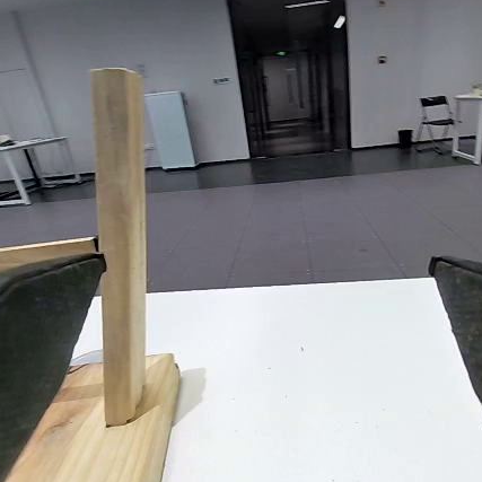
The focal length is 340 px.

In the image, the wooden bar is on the left.
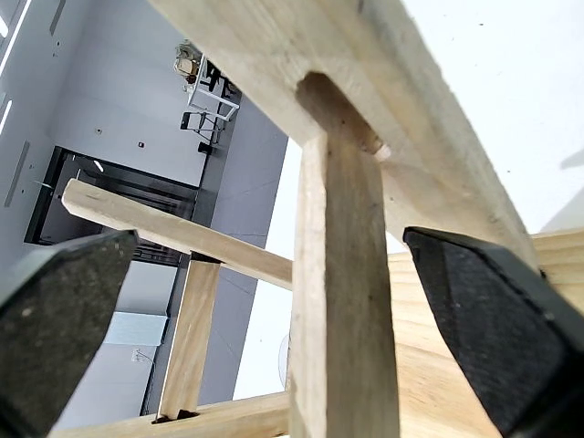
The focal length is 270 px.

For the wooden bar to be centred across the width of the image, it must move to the right.
